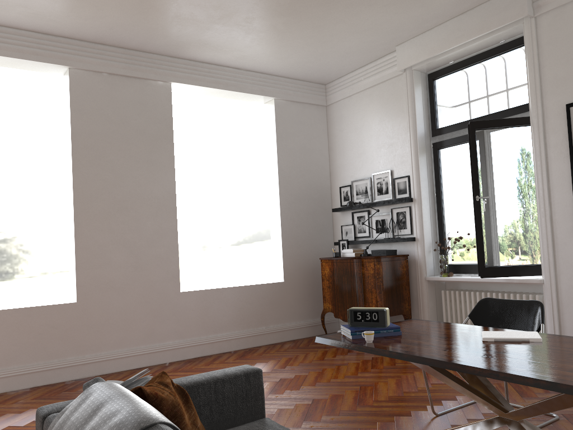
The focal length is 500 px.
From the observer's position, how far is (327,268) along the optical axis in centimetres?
716

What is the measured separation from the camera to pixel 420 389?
15.1ft

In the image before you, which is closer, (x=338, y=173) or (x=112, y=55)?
(x=112, y=55)

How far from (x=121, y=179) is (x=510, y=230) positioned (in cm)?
461

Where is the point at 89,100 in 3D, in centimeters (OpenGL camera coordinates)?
(-239, 152, -601)

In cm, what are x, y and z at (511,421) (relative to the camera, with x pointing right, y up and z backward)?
(124, -108, -275)

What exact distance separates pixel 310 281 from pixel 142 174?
9.90 ft

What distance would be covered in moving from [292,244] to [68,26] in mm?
4089

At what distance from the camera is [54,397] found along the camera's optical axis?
197 inches

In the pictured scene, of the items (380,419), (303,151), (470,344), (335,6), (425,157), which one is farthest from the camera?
(303,151)

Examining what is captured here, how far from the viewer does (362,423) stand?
3.81 metres

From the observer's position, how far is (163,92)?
6.55 metres

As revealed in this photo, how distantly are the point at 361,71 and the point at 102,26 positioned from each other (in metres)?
3.63

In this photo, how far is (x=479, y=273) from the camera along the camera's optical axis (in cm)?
551

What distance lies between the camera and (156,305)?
630 cm

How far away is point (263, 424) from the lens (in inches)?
111

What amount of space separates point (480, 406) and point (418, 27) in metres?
4.42

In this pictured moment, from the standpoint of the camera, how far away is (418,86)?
663 centimetres

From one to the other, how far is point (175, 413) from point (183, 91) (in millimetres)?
5466

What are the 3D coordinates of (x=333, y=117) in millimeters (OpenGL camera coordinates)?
(751, 1743, -7972)

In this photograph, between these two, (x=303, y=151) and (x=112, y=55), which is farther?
(x=303, y=151)

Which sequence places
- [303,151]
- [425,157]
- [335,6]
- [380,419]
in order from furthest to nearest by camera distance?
1. [303,151]
2. [425,157]
3. [335,6]
4. [380,419]

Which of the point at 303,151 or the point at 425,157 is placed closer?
the point at 425,157
